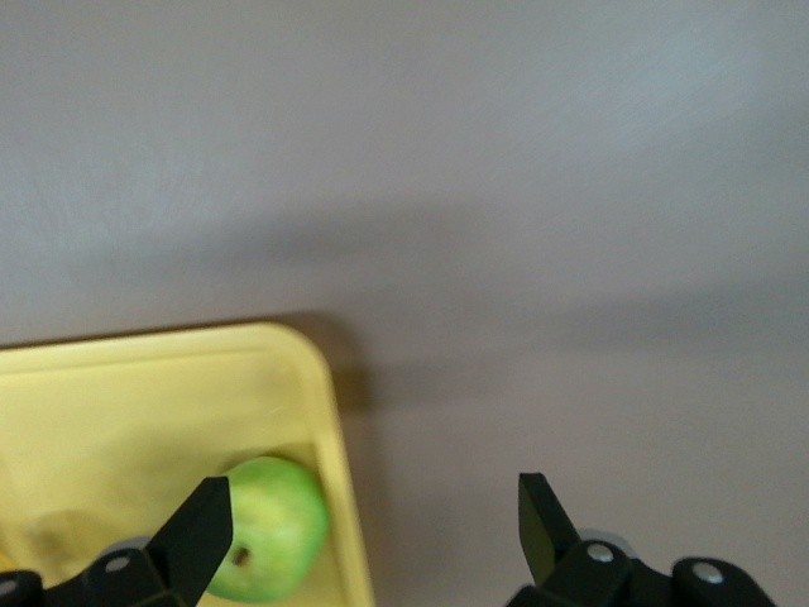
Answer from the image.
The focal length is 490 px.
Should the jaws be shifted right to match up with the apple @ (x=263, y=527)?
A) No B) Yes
A
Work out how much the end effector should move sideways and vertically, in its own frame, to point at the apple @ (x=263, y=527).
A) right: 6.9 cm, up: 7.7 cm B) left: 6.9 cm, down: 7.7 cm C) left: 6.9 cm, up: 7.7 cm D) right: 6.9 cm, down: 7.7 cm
B
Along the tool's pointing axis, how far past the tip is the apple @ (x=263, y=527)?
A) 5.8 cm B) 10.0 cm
B
